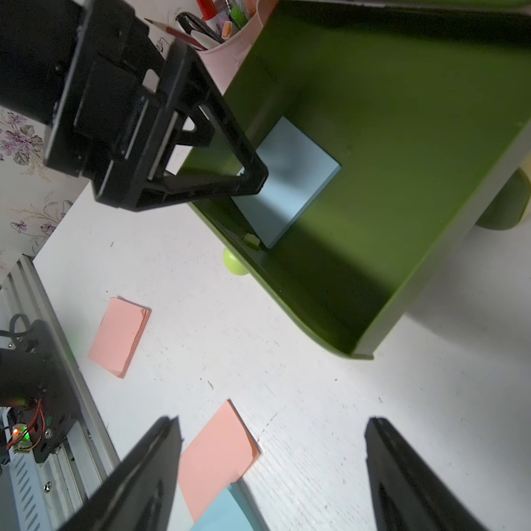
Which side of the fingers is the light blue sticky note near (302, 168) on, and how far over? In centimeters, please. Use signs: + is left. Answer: -2.6
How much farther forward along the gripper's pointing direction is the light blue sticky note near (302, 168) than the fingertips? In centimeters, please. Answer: 16.9
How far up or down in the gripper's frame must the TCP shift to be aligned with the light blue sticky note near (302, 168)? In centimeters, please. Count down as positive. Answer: -4.7
